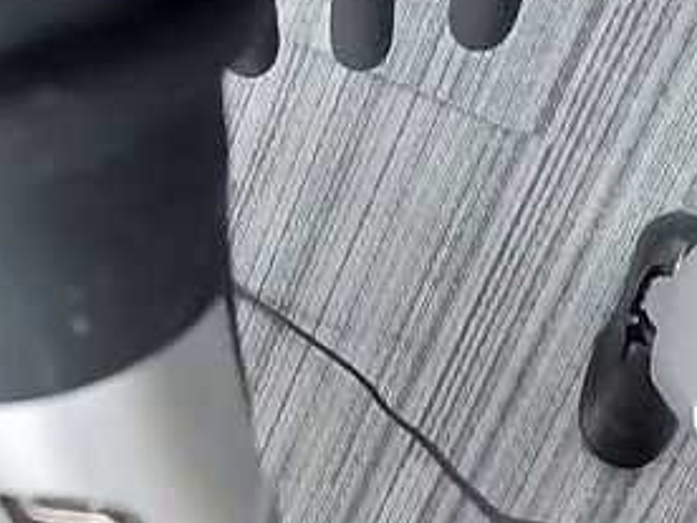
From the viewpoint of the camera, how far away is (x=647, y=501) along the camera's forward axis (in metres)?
0.584

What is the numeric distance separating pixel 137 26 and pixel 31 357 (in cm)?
2.6

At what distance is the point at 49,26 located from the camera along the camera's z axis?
44mm

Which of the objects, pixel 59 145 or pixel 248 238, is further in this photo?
pixel 248 238

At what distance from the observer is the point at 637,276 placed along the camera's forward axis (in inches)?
21.26

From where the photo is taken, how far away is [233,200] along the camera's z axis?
65.5 cm

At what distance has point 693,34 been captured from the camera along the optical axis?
0.549m

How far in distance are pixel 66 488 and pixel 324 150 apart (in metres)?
0.577

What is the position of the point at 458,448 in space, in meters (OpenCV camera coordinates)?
(0.084, 0.147, 0.619)

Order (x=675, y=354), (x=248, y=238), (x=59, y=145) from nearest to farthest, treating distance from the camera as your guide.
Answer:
(x=59, y=145)
(x=675, y=354)
(x=248, y=238)

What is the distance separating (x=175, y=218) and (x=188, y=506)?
2.9cm

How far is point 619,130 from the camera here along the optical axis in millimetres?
567

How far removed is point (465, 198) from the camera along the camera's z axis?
601 mm

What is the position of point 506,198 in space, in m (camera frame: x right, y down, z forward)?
(0.118, -0.048, 0.592)

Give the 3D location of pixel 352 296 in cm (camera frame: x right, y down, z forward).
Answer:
(0.2, 2.9, 63.2)

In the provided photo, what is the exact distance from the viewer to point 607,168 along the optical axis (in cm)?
57.1

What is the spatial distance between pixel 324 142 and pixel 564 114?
18.6cm

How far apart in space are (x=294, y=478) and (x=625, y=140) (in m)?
0.380

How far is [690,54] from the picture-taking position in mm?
550

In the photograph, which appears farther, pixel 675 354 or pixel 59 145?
pixel 675 354

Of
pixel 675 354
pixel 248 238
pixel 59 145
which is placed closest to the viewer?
pixel 59 145

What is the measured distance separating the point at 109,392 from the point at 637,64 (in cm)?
56.7
